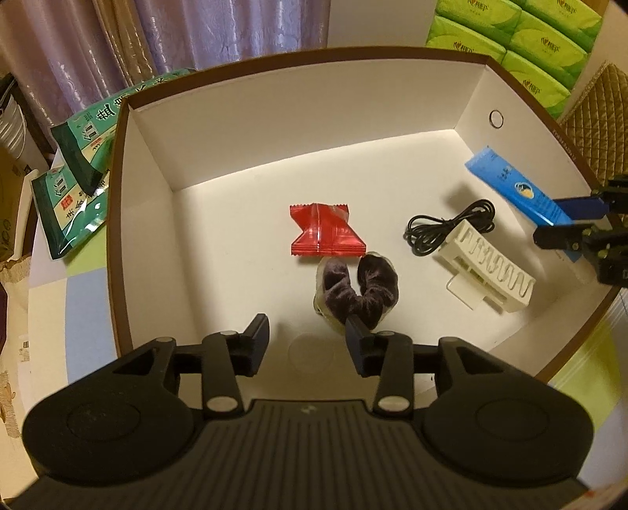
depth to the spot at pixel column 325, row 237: 206 mm
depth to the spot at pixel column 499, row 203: 274 mm
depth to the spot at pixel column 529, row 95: 191 mm
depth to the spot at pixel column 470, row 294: 224 mm
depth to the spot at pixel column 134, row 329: 107 mm
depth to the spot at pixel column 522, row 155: 232 mm
